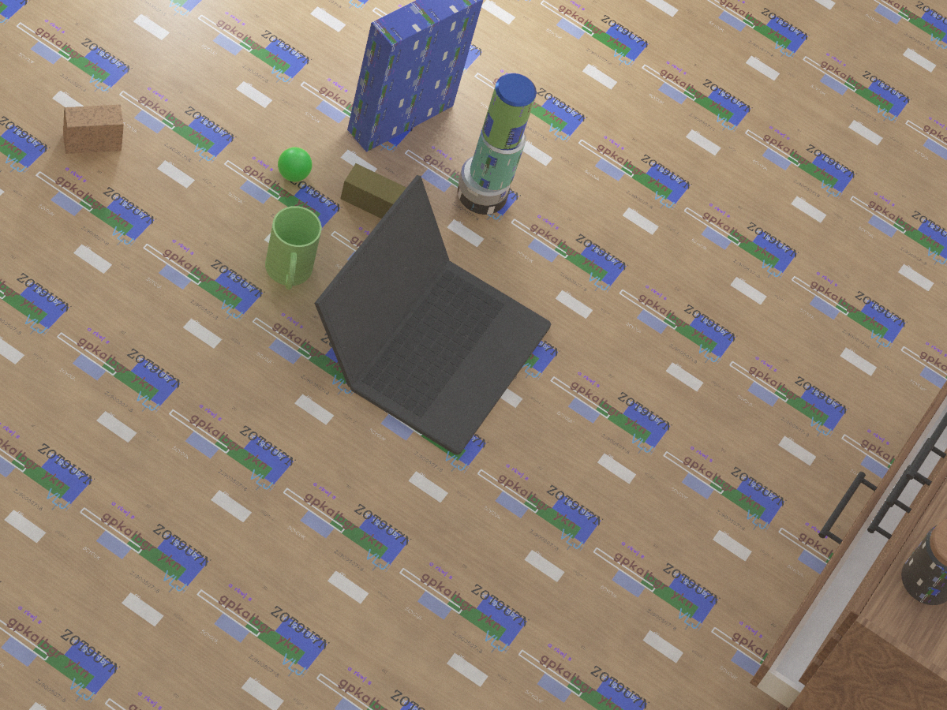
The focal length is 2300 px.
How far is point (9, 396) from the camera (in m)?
3.499
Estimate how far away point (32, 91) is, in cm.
380.0
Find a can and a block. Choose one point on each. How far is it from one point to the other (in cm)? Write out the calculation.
Can: pixel (495, 164), depth ~ 371.3 cm
Block: pixel (370, 191), depth ~ 375.4 cm
Difference in the image plane ~ 20.7 cm
Depth difference = 375.4 - 371.3 = 4.1 cm
Total distance = sqrt(difference in the image plane**2 + depth difference**2) = sqrt(20.7**2 + 4.1**2) = 21.1 cm
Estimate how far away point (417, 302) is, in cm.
370.6
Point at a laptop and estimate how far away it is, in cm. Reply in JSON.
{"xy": [424, 327], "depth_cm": 368.3}
